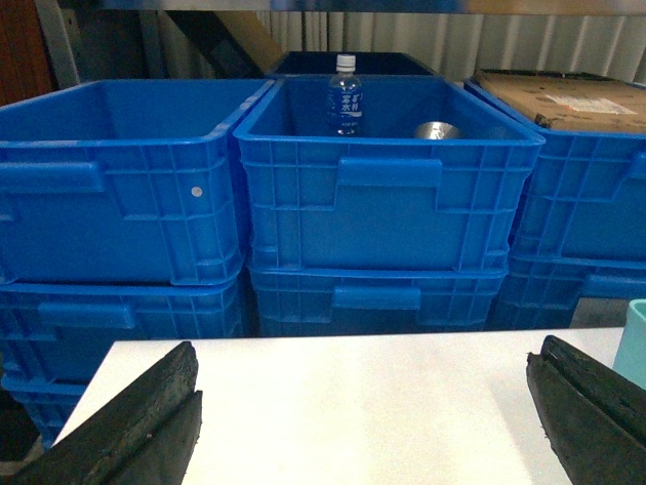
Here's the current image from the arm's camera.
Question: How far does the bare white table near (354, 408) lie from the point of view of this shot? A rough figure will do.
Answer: Close to 38 centimetres.

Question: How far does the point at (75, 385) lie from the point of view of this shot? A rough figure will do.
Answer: Close to 54 centimetres.

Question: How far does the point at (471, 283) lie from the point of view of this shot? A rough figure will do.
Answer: Close to 49 centimetres.

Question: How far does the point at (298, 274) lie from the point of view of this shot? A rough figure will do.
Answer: Close to 48 centimetres.

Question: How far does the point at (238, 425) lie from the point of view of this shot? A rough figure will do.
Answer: Close to 36 centimetres.

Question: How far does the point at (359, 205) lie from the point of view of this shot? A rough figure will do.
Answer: Close to 44 centimetres.

